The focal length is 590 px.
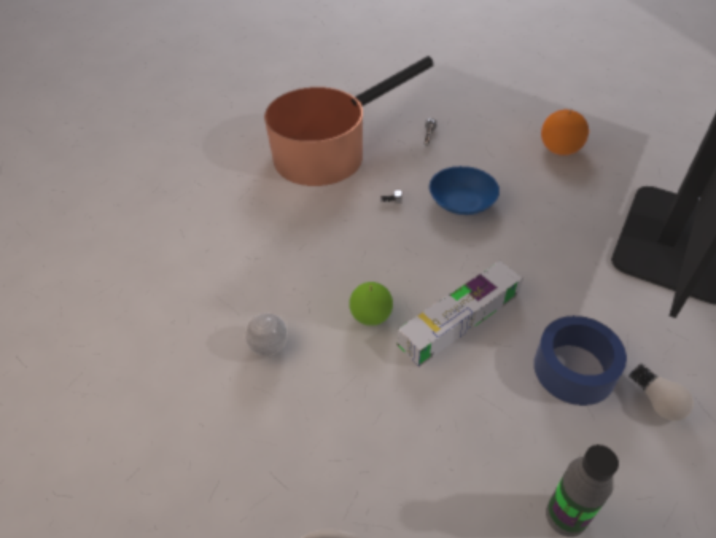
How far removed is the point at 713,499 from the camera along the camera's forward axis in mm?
646

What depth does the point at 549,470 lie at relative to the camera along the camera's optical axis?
2.217 feet

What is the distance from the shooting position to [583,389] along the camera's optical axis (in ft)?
2.298

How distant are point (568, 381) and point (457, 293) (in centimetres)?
18.8

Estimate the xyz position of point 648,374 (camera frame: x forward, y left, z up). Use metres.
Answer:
(0.715, -0.360, -0.131)

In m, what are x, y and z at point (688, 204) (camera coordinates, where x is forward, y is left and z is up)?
(0.829, -0.478, 0.093)

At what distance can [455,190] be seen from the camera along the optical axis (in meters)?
1.003

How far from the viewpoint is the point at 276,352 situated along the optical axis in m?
0.775

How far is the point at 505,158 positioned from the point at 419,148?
160 millimetres

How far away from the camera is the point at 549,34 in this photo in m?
1.377

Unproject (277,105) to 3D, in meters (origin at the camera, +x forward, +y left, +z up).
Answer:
(1.053, 0.144, 0.293)

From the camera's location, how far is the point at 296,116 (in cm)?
109.9

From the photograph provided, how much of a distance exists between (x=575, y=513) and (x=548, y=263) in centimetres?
40.6

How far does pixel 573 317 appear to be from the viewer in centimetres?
76.0

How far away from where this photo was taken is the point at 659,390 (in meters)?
0.697
